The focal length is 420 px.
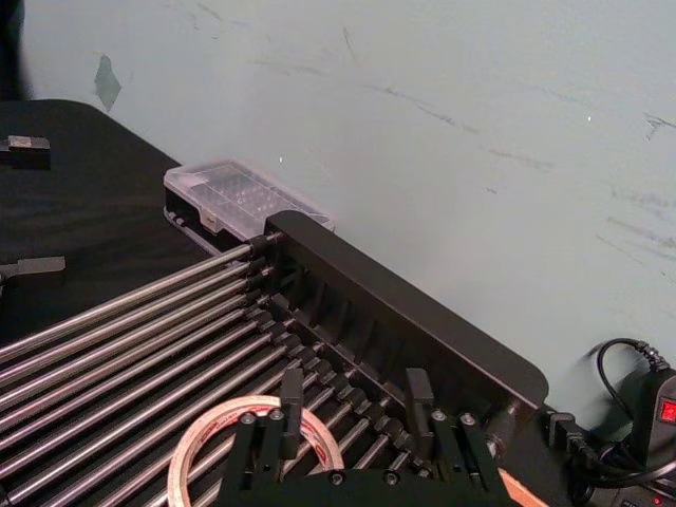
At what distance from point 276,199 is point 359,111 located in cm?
12.4

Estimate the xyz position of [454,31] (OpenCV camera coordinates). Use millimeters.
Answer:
(79, -158, 285)

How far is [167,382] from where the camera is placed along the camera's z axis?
0.27 m

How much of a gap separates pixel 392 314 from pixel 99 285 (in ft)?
0.81

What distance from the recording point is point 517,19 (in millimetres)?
259

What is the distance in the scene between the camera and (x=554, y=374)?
12.69 inches

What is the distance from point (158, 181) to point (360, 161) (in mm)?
270

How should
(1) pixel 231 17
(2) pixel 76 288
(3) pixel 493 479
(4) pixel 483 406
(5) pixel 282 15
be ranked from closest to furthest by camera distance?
(3) pixel 493 479
(4) pixel 483 406
(2) pixel 76 288
(5) pixel 282 15
(1) pixel 231 17

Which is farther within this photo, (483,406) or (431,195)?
(431,195)

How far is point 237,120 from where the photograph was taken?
0.46 meters

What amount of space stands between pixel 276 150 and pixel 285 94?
2.31 inches

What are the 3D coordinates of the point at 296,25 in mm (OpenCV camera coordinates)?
(-40, -208, 367)

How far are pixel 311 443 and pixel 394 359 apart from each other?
0.245 ft

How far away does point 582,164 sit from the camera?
10.32 inches

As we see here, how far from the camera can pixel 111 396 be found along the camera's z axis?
0.26m

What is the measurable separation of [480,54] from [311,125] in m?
0.17

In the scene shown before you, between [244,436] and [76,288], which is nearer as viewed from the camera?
[244,436]

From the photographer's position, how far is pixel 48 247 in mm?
366

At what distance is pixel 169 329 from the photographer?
282mm

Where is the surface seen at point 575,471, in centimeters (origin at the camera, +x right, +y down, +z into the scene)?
(15.9, 14.4, 27.9)

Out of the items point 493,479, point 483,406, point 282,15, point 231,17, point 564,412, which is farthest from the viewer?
point 231,17

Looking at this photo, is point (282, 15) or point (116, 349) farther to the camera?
point (282, 15)

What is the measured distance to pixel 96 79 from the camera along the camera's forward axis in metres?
0.63
